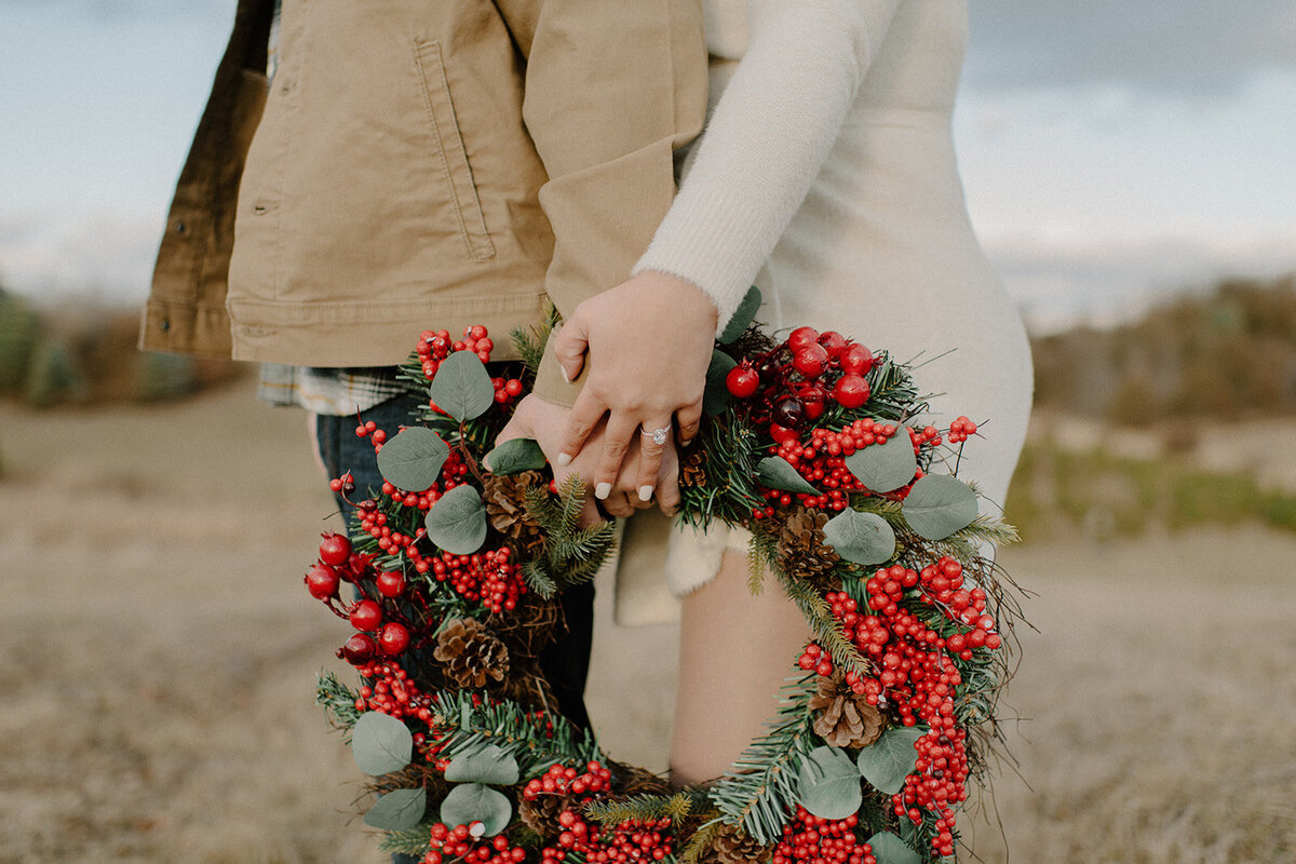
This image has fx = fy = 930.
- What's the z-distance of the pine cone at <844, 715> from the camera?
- 648 millimeters.
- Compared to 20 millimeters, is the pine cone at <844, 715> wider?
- Yes.
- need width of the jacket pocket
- 21 millimeters.
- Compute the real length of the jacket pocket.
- 159 millimeters.
